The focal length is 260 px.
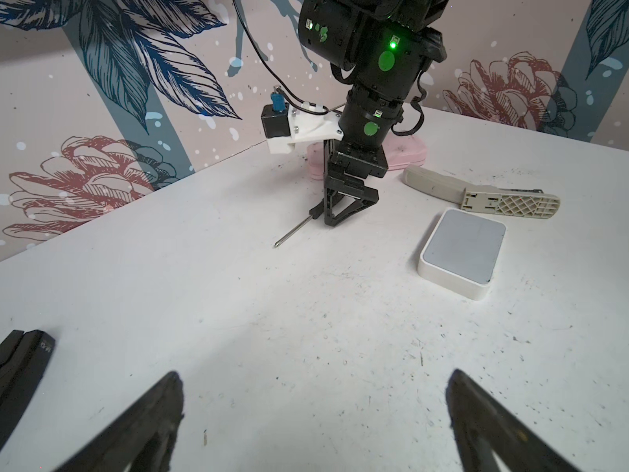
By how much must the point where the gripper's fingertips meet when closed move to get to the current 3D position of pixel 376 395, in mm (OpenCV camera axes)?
(53, 74, 126)

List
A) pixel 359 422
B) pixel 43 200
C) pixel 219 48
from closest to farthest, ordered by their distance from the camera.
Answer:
pixel 359 422 < pixel 43 200 < pixel 219 48

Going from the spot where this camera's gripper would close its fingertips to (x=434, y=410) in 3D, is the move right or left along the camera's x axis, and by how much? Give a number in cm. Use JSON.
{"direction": "right", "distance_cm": 9.5}

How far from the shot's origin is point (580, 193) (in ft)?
1.194

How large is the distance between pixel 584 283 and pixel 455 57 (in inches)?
21.47

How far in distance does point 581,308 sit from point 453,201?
0.172 metres

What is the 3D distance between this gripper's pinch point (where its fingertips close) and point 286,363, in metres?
0.166

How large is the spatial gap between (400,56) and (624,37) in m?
0.471

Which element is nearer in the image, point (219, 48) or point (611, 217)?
point (611, 217)

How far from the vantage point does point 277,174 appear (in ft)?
1.613

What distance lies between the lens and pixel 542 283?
0.276 meters

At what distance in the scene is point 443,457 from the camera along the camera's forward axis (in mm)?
190

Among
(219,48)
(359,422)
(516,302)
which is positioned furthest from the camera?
(219,48)

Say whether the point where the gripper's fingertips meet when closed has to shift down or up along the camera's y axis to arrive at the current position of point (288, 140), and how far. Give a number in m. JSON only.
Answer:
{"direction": "up", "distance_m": 0.153}

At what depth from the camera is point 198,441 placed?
0.212 metres

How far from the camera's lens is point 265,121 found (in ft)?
0.973

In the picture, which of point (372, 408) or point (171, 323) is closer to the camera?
point (372, 408)

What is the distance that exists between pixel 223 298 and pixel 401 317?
0.643 ft

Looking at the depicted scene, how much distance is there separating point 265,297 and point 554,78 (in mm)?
644

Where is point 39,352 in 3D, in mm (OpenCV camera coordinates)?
(-274, 108, 262)

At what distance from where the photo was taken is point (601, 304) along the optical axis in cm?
25.4

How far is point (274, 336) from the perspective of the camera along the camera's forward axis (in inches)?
10.50

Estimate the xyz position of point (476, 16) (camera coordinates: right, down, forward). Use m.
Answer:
(0.333, -0.424, 0.539)

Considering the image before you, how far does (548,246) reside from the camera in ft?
1.009

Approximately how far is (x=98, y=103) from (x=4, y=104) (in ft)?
0.356

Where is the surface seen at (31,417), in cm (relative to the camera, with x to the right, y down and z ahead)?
(-25.4, 15.2, 23.7)

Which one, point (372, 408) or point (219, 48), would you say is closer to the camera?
point (372, 408)
